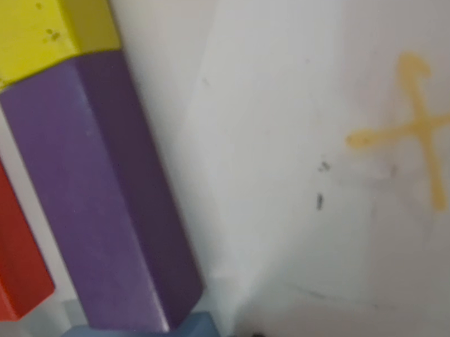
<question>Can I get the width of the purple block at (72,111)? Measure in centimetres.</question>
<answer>Approximately 3.1 cm.</answer>
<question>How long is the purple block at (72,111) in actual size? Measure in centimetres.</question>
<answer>Approximately 5.9 cm.</answer>
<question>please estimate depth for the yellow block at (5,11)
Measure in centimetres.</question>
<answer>Approximately 8.0 cm.</answer>
